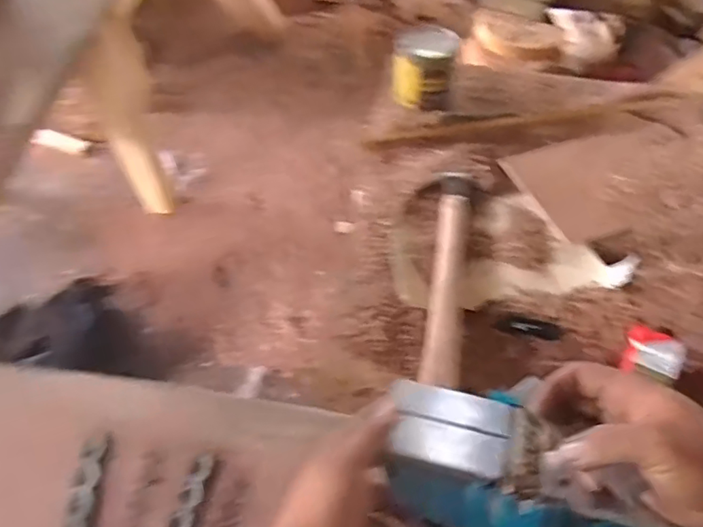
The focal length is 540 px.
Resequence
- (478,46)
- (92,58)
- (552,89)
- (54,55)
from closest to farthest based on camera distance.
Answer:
1. (552,89)
2. (54,55)
3. (92,58)
4. (478,46)

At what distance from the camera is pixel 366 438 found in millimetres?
433

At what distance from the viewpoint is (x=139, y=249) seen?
1.901m

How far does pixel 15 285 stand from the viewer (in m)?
1.928

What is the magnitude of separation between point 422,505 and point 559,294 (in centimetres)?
44.1

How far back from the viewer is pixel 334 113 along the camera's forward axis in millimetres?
2180

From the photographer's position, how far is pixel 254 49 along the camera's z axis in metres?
2.639

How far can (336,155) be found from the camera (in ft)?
7.172

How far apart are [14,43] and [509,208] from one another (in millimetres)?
1226

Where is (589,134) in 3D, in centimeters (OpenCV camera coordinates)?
(44.5, -24.0, 97.3)

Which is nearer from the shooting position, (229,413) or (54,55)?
(229,413)

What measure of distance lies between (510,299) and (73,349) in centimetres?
122.6

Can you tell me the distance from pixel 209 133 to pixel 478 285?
5.908 feet

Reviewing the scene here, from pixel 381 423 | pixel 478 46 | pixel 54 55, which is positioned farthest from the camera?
pixel 478 46

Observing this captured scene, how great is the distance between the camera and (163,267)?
1.910m

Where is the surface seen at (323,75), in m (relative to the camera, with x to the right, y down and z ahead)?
(-0.117, -0.816, 2.337)

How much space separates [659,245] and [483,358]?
33.7 centimetres

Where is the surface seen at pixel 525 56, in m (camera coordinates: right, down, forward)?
(0.740, -0.877, 2.214)

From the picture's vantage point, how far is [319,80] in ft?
7.591

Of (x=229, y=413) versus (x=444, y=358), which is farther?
(x=444, y=358)

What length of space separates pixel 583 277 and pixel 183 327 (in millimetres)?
1240

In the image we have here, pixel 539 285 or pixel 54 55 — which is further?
pixel 54 55

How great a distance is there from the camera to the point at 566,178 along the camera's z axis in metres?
0.904
